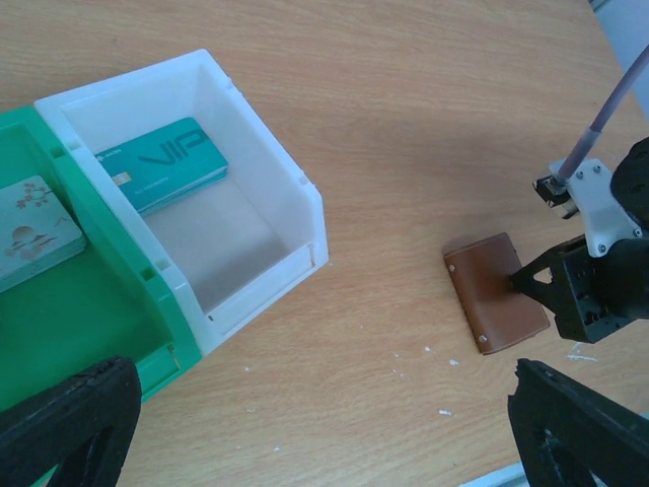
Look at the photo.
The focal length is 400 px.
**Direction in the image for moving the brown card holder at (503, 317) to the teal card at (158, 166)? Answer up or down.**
Up.

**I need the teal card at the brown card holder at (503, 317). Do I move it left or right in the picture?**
Right.

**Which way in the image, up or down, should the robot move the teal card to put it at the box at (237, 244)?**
Down.

